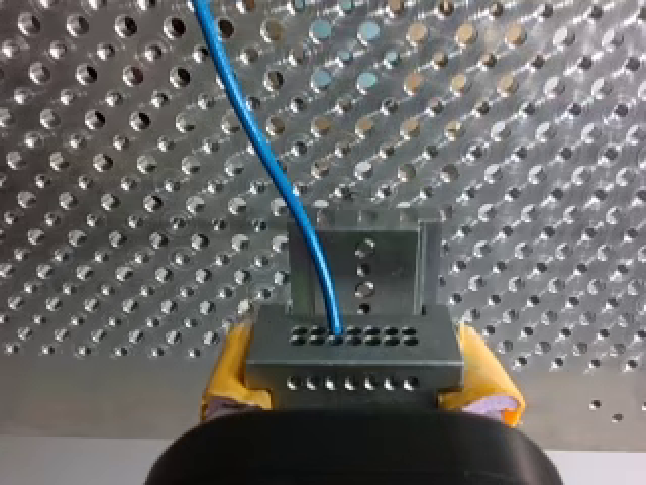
<question>How much distance separates the camera from pixel (103,207), in m? No need to be exact.</question>
<answer>0.30 meters.</answer>
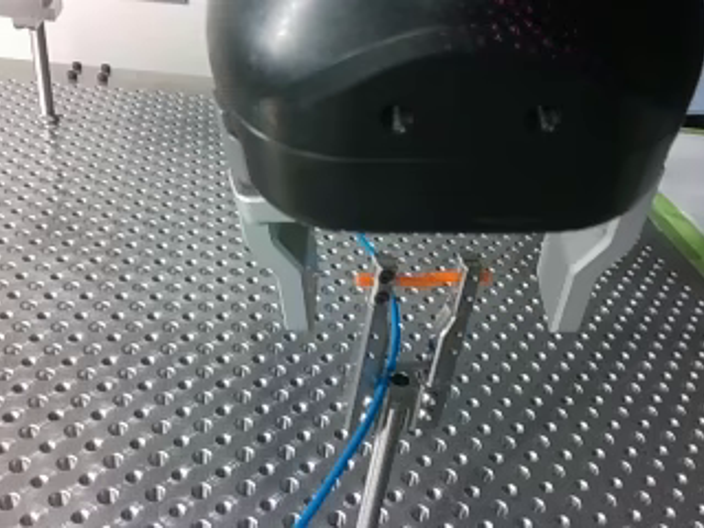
<question>How much distance separates the camera from pixel (133,394), in m? No need to be exact.</question>
<answer>0.35 meters.</answer>
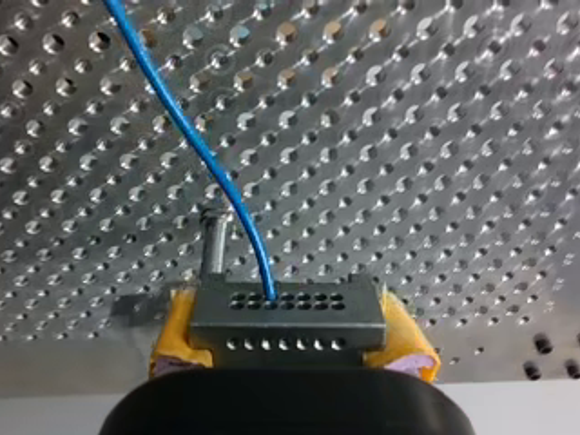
<question>How much distance separates the camera from pixel (446,86), in m? No need to be exact.</question>
<answer>0.26 meters.</answer>
